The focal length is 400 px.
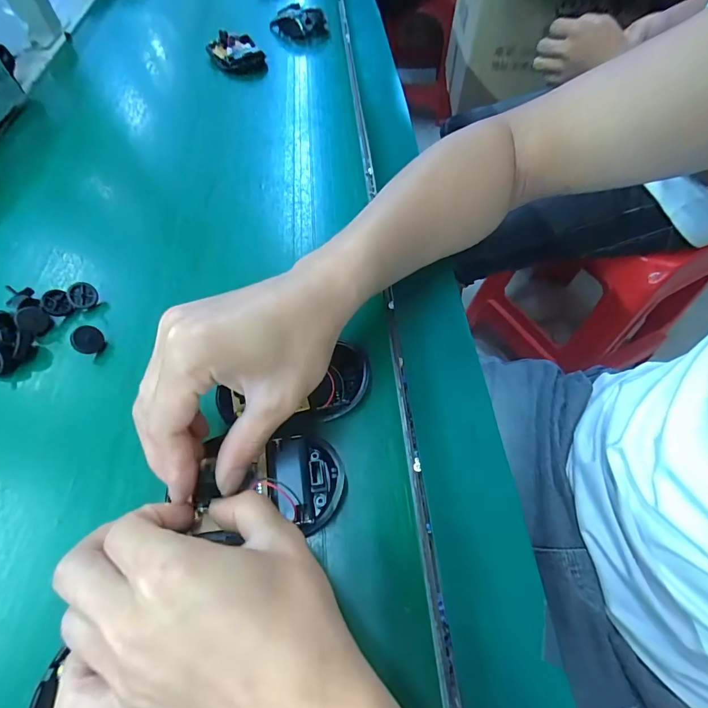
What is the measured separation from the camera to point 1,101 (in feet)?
1.460

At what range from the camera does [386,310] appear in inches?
12.00

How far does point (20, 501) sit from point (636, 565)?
0.436 m

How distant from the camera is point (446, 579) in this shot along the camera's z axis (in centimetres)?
22.6

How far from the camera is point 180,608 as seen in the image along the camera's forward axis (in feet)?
0.437

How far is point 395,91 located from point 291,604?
1.717 feet

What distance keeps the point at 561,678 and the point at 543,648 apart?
1.2 cm

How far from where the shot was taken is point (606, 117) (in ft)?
0.870

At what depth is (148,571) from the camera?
0.138 meters

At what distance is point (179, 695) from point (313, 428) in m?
0.137

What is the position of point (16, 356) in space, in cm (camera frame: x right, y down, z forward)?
(-23.5, 0.2, 26.6)

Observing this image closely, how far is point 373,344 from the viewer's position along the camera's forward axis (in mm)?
298

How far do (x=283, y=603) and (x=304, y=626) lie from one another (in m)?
0.011

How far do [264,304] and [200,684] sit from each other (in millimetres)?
147

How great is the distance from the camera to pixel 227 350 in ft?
0.570

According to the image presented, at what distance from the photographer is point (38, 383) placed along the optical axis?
27.0 cm

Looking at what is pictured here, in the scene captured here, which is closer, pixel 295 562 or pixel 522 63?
pixel 295 562

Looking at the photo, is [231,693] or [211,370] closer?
[231,693]

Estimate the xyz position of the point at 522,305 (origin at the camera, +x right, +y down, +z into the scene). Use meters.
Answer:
(0.559, -0.159, 1.349)

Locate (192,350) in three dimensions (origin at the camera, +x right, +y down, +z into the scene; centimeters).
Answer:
(-6.9, -0.1, 16.7)

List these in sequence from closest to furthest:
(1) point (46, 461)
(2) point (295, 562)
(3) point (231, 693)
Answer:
(3) point (231, 693) → (2) point (295, 562) → (1) point (46, 461)

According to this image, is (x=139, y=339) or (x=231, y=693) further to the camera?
(x=139, y=339)

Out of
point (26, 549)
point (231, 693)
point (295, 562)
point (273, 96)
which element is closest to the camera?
point (231, 693)
